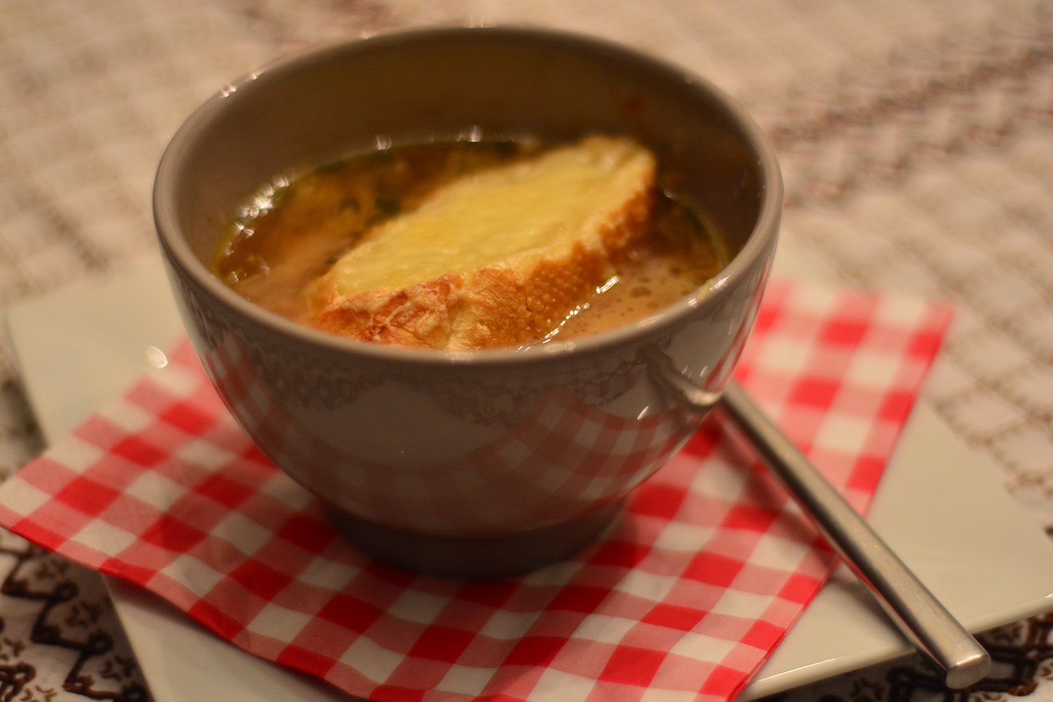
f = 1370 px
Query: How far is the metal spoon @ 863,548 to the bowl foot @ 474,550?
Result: approximately 87 mm
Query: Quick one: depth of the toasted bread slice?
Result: approximately 321 mm
